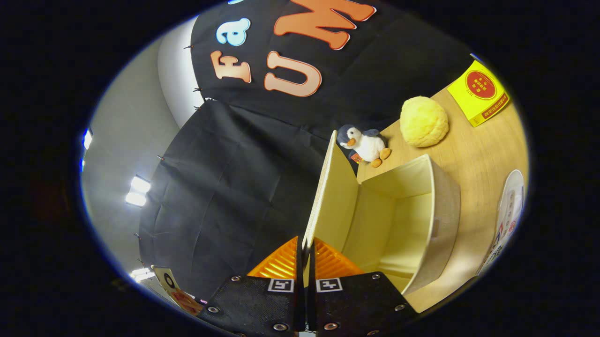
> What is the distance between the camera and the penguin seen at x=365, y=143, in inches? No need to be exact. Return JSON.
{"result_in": 22}
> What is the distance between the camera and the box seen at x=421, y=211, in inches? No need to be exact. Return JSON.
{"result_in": 12}
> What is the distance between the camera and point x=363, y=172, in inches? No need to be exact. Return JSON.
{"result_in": 28}
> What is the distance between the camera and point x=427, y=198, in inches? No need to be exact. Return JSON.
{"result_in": 12}
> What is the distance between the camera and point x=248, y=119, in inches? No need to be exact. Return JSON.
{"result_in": 40}
